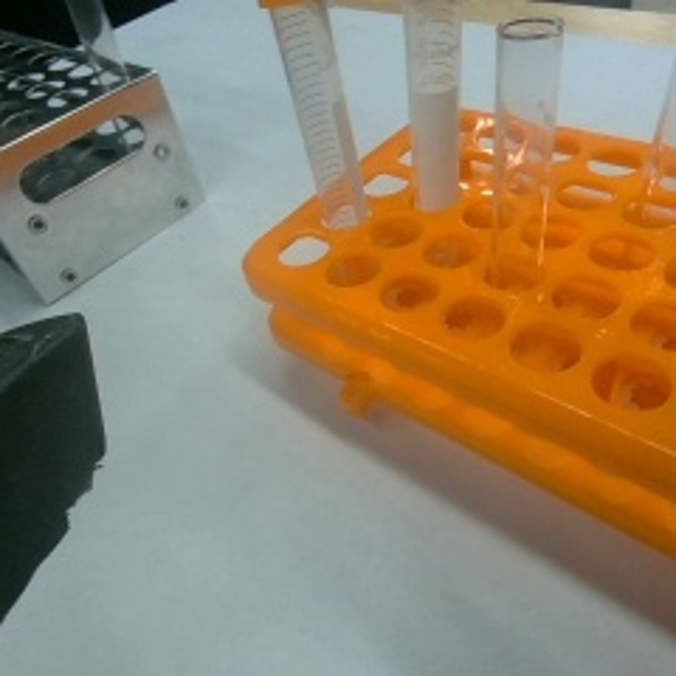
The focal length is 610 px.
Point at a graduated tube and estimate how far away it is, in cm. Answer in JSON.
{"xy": [443, 63], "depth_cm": 17.6}
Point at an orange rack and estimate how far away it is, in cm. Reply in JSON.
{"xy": [550, 361], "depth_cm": 16.1}
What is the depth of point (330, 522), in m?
0.189
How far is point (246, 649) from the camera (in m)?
0.166
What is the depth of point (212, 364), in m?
0.248
